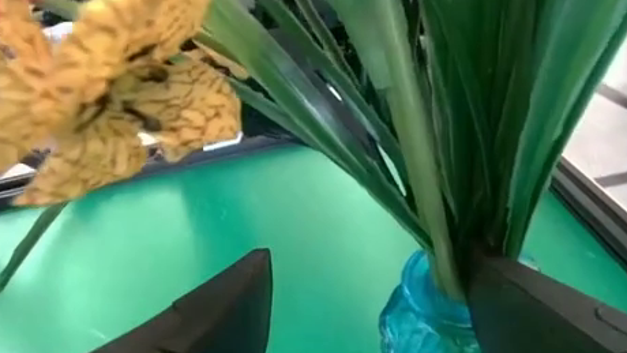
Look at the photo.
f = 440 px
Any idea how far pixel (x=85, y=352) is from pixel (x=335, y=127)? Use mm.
about 293 millimeters

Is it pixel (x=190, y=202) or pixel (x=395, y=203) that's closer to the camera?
pixel (x=395, y=203)

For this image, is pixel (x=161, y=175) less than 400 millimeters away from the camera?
no

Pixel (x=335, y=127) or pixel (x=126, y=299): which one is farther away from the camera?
pixel (x=126, y=299)

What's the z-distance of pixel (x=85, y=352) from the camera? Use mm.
about 300 millimeters

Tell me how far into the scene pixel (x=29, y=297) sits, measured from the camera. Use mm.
about 378 millimeters

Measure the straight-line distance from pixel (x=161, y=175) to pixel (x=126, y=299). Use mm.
about 238 millimeters

